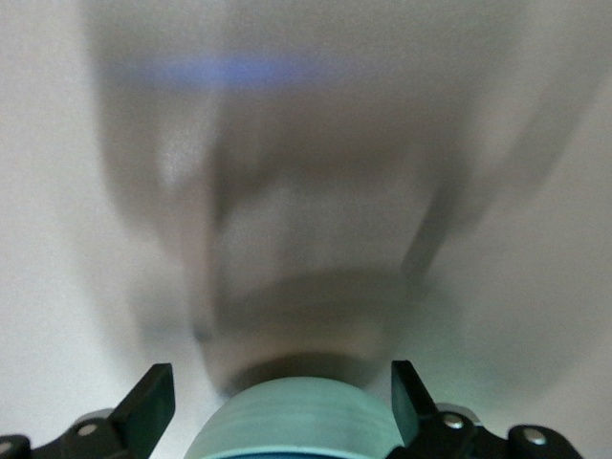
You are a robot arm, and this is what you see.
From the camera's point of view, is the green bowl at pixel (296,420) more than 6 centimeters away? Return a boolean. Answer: True
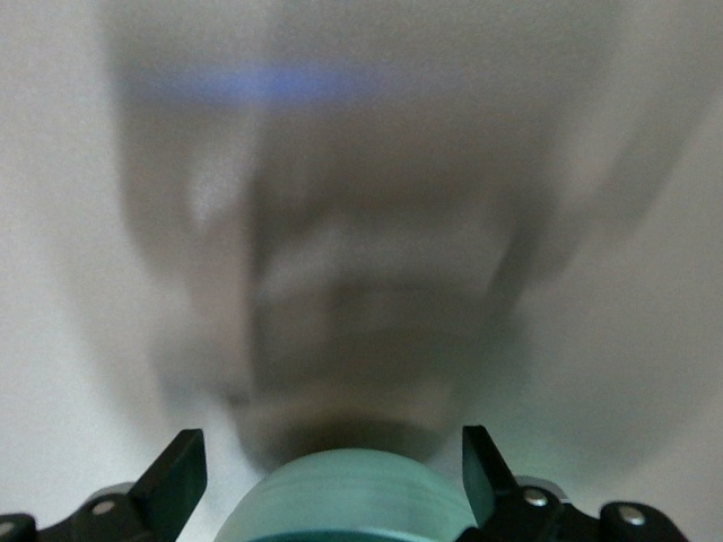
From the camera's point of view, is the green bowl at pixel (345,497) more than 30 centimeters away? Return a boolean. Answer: False
